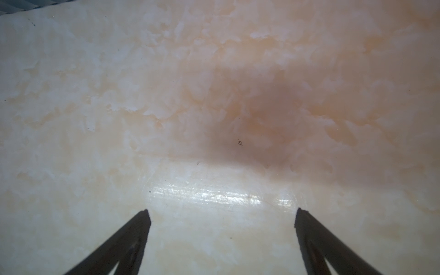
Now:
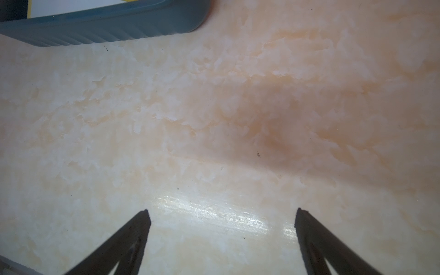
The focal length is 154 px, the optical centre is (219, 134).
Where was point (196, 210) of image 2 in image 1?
[174, 214]
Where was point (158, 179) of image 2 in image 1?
[125, 182]
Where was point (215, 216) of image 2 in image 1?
[196, 217]
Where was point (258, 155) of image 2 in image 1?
[240, 143]
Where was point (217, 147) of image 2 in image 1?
[190, 139]
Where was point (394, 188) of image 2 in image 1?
[399, 167]
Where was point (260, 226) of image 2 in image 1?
[248, 223]
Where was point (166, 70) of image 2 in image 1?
[115, 45]
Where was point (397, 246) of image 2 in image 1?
[399, 230]
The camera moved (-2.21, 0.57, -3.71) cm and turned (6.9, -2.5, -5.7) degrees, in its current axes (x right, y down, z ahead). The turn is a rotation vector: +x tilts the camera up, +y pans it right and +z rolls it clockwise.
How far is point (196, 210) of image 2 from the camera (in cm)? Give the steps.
Match in image 1: (174, 214)
Lens distortion: small, but non-square pixels can throw off triangulation
Depth ≈ 20.1 cm
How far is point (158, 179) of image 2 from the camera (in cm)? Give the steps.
Match in image 1: (125, 182)
Lens distortion: small
Without the rotation = (125, 182) rotated by (-6.9, 2.5, 5.7) degrees = (125, 192)
Parallax in x = 125 − 158 = -33 px
Pixels from centre = 125 − 219 = -94 px
Depth = (focal length × move right − pixels from centre × move ahead) ÷ parallax = (154 × (-2.21) − (-94) × (-3.71)) ÷ (-33) = (-340.34 − 348.74) ÷ (-33) = -689.08 ÷ (-33) = 20.9 cm
